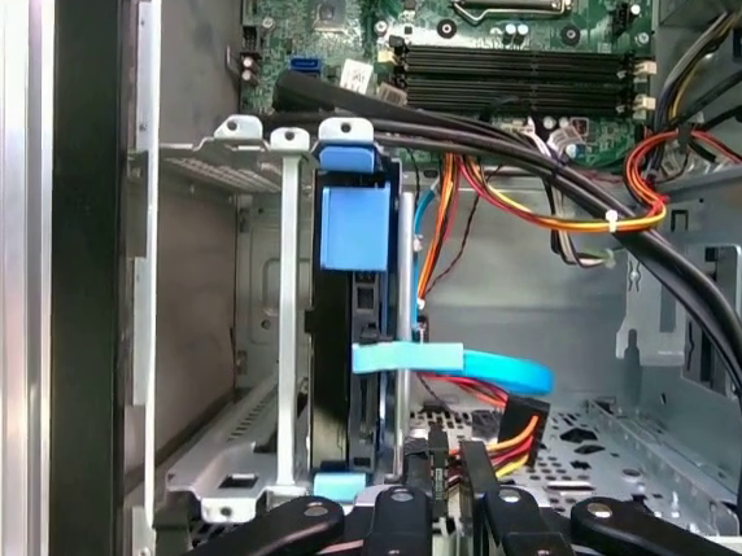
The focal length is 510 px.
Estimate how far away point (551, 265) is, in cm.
32.7
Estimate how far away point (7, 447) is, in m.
0.316
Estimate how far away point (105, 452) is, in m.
0.146
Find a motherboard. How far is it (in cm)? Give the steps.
Position in the image: (500, 31)
Endpoints: (241, 55), (649, 55)
Apparent size = 649 − 241 = 408 px
Physical size ≈ 24.2 cm
Depth = focal length × physical size ÷ apparent size = 510 × 24.2 ÷ 408 = 30.2 cm
